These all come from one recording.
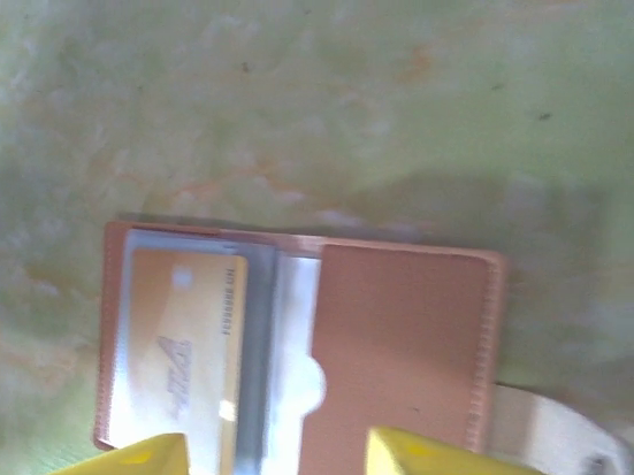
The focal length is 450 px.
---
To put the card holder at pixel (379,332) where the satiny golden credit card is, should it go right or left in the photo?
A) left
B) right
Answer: A)
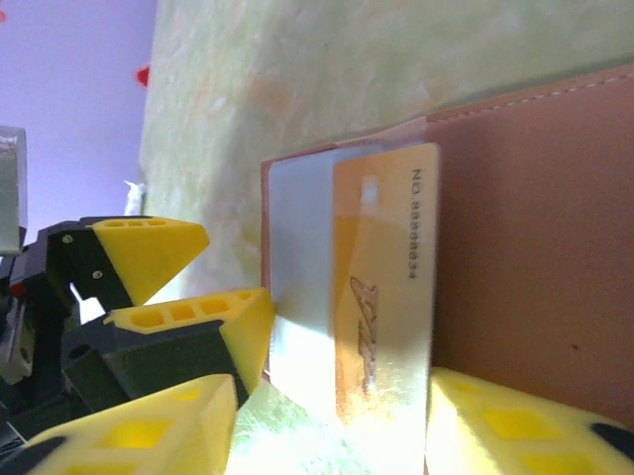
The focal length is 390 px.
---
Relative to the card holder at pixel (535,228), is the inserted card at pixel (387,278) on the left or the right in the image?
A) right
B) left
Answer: B)
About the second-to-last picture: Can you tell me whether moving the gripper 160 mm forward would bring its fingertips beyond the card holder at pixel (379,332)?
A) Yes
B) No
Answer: A)
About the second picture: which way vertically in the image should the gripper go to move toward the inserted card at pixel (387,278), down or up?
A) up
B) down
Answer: A)
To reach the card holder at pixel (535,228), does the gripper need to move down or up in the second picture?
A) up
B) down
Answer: A)
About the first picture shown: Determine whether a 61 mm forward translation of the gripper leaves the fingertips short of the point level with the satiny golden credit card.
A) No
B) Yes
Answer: B)
